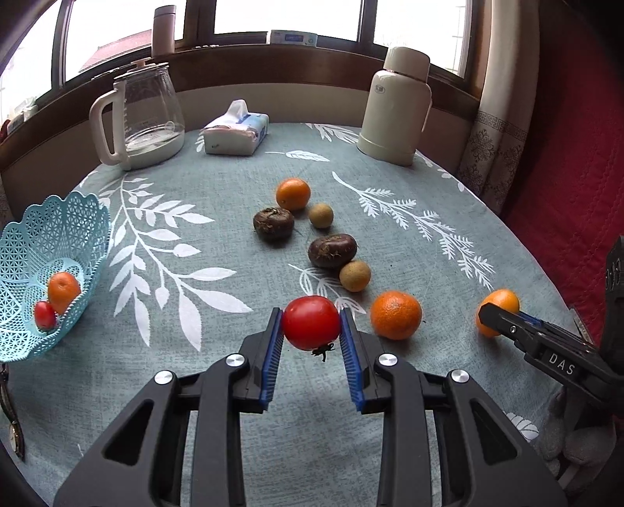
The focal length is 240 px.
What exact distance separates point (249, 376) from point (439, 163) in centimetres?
105.1

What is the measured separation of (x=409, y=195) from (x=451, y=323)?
21.4 centimetres

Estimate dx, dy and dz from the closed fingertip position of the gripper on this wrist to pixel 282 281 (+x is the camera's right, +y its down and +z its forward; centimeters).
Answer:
(-2.3, -1.3, 7.3)

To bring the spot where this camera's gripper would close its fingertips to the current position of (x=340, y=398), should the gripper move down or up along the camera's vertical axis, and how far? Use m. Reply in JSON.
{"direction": "down", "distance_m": 0.058}

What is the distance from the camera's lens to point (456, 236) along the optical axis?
284mm

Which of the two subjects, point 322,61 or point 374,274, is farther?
point 322,61

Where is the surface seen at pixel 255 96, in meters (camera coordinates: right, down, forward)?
(-0.142, -0.418, 0.519)

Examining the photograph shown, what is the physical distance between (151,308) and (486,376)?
28.7 centimetres

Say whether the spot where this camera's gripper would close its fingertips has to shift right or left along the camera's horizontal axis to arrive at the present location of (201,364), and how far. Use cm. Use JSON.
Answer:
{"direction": "left", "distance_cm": 7.5}

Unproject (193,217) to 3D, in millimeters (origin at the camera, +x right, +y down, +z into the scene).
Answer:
(-133, -44, 248)

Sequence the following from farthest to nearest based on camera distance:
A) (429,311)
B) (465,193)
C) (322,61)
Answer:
(322,61)
(465,193)
(429,311)

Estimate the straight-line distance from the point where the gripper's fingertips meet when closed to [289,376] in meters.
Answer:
0.049

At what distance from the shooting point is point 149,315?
0.522ft

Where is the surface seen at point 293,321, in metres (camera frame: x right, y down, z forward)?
(-0.007, 0.030, 0.108)

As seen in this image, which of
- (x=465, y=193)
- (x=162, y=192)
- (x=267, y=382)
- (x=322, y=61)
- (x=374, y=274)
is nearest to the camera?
(x=267, y=382)

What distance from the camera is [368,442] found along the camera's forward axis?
0.369ft

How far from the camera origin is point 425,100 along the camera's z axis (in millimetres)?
349

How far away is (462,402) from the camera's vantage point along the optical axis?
0.171 feet

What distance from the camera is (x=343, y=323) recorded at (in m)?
0.108

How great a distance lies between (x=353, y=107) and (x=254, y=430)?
2.482 feet

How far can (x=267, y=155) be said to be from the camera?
377 millimetres

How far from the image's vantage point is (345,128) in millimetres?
538

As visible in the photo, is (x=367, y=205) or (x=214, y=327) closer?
(x=214, y=327)

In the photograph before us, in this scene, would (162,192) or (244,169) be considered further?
(244,169)

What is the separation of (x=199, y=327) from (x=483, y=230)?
0.398 m

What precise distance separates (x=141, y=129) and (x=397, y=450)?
516 mm

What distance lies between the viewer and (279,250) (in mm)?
229
